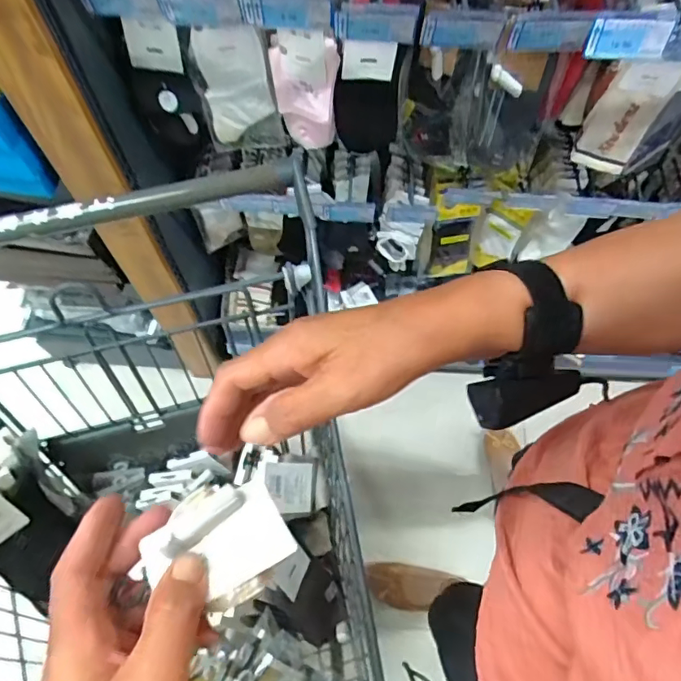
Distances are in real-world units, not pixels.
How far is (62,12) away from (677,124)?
0.827 meters

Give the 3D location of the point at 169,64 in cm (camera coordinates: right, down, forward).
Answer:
(-22.0, -35.5, 64.9)

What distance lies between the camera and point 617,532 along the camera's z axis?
26.8 centimetres

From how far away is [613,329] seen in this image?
0.299m

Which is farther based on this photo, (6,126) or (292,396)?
(6,126)

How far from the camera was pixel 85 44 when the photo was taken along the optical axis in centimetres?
58.5

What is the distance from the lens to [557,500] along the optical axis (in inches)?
13.98

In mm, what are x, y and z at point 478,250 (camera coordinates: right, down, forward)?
(300, -196, 1090)

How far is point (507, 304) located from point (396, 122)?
59.3 cm

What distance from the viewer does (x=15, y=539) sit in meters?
0.573

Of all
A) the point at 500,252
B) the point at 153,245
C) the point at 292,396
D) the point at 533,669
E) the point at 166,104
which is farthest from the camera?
the point at 500,252

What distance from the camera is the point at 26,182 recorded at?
68.6 centimetres

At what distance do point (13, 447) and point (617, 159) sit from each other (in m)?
0.891

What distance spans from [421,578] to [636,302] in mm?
1019

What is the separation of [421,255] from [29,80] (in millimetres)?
728

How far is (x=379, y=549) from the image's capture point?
1237mm

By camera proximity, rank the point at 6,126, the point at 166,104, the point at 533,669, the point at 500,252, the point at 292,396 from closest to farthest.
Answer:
1. the point at 292,396
2. the point at 533,669
3. the point at 6,126
4. the point at 166,104
5. the point at 500,252

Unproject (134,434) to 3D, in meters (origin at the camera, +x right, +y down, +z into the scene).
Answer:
(-0.278, 0.127, 0.677)

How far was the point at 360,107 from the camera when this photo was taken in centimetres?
73.5

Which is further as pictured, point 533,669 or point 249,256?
point 249,256

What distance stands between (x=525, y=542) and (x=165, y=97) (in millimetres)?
684

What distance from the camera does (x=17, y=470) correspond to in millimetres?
567
